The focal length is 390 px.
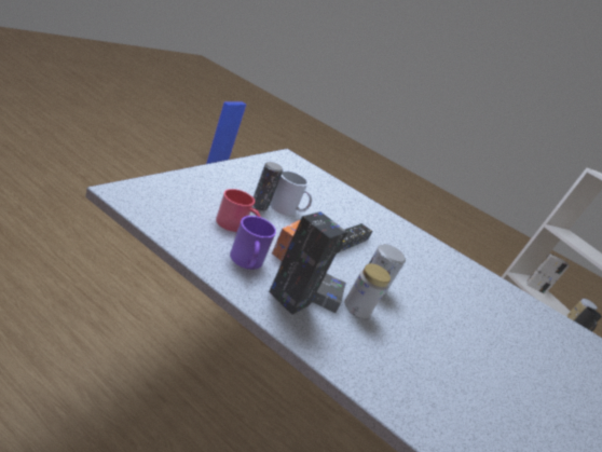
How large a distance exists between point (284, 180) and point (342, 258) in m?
0.27

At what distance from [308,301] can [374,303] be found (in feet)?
0.49

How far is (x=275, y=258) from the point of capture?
0.94 metres

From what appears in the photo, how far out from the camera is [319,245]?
0.72 meters

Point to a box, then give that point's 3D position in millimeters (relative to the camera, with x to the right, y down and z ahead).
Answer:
(330, 293), at (64, 147, 853)

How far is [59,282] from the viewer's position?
66.81 inches

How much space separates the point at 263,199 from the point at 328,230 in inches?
15.52

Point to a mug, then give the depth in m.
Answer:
(252, 242), 0.832 m

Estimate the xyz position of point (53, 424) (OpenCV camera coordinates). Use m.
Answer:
(-0.769, 0.616, 1.250)

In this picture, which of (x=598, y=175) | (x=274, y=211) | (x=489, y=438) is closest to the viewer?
(x=489, y=438)

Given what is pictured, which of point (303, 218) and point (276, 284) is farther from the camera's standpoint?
point (276, 284)

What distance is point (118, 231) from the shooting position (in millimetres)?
2100

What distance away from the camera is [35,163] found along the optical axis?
2324 mm

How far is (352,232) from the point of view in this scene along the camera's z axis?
1.12m

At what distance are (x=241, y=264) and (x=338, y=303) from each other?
226 millimetres

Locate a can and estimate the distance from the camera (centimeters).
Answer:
[267, 186], 106.1 centimeters

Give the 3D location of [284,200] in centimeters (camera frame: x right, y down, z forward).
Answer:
(-4.7, -7.4, 111.3)

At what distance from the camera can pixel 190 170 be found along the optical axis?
3.764 feet

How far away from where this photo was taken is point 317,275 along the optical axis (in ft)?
2.53

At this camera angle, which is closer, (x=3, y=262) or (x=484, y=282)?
(x=484, y=282)
